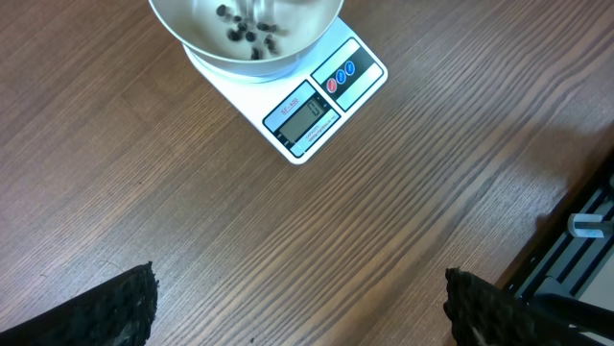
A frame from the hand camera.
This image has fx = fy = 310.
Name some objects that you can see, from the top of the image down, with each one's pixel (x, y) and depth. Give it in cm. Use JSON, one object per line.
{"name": "white bowl", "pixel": [197, 24], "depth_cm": 30.3}
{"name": "white digital kitchen scale", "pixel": [297, 110], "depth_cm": 32.8}

